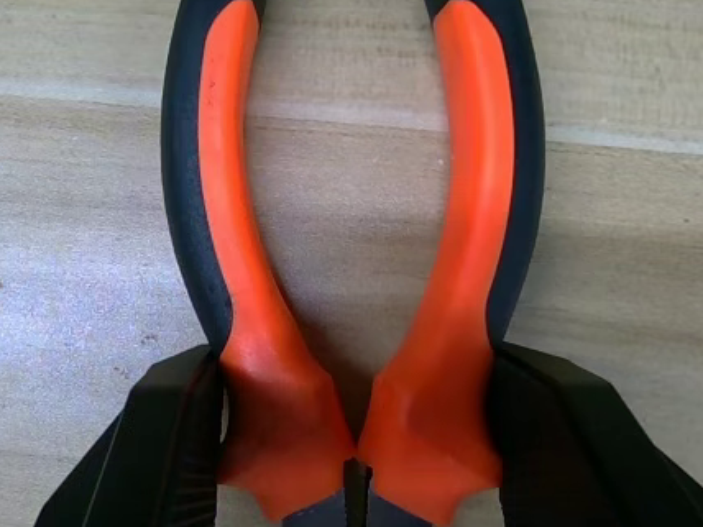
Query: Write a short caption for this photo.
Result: A two-tone hand tool lies on a pale wood-grain surface between two black gripper fingers.
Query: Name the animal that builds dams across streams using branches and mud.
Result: The beaver
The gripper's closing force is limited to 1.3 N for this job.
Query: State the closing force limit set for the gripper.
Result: The closing force limit is 1.3 N.
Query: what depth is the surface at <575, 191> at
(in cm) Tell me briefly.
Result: Depth: 11.4 cm.
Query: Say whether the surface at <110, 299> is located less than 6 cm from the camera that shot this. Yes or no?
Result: No
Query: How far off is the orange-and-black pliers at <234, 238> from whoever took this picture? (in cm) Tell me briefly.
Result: 9.5 cm.
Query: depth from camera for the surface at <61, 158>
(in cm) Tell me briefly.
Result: Close to 11.0 cm.
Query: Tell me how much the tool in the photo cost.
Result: I can't tell its price from the photo.
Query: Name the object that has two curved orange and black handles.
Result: A pair of pliers
